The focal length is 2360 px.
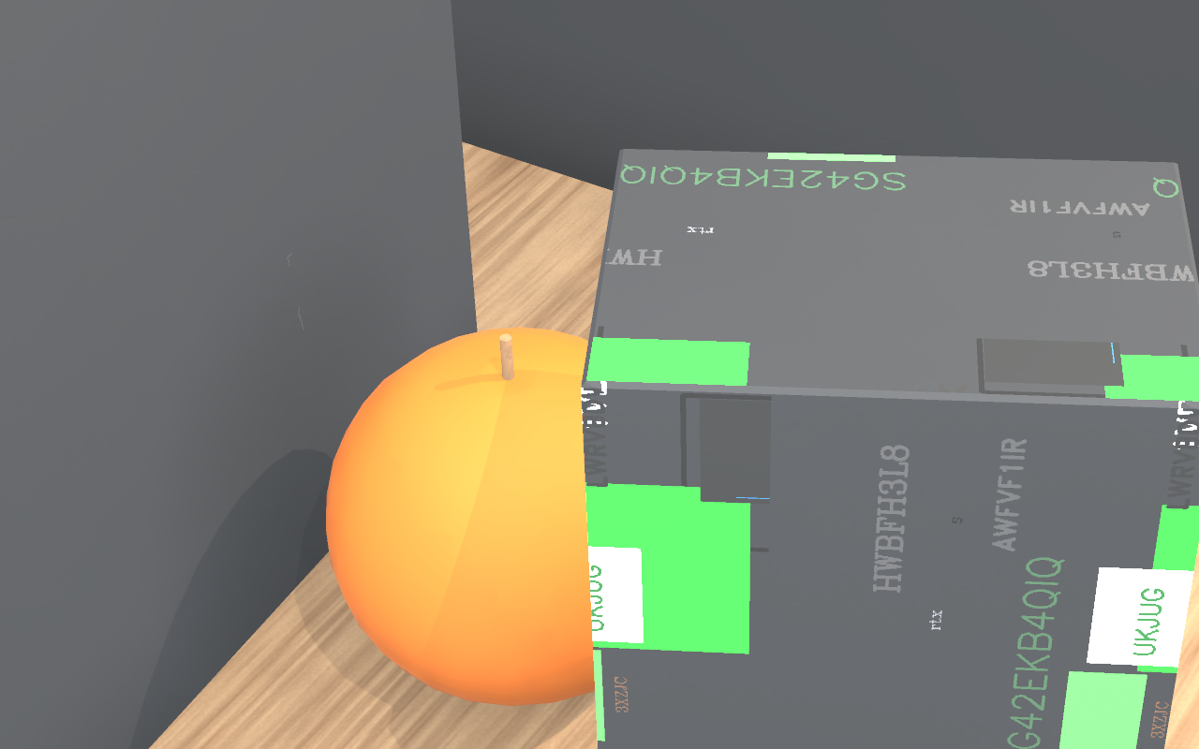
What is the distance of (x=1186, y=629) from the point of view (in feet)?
1.749

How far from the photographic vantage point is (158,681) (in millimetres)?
511

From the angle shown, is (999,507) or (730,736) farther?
(730,736)

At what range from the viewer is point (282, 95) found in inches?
19.33

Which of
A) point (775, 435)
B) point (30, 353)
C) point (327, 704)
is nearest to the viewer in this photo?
point (775, 435)

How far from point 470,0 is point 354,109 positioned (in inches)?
7.12

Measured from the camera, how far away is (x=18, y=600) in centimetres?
45.7

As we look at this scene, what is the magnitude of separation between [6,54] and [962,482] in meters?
0.182

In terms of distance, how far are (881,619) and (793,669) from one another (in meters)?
0.018

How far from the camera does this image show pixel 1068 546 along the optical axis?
1.175ft

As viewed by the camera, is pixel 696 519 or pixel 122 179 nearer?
pixel 696 519

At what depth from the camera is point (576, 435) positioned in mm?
480

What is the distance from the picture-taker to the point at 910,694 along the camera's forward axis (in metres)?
0.381

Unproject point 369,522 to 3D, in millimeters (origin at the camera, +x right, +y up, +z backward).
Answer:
(-47, -30, -485)

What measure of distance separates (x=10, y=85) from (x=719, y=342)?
0.142 m

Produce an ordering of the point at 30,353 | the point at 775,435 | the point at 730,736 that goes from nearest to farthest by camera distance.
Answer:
the point at 775,435 → the point at 730,736 → the point at 30,353

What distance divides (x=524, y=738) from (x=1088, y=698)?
0.168 m

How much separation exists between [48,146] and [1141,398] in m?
0.203

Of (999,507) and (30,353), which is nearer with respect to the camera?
(999,507)

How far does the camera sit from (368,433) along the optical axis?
493 millimetres

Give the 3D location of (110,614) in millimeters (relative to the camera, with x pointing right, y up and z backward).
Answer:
(-101, -50, -487)

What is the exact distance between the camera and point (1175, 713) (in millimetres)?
513

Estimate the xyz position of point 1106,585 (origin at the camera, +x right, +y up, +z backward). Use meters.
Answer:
(0.078, -0.032, -0.362)
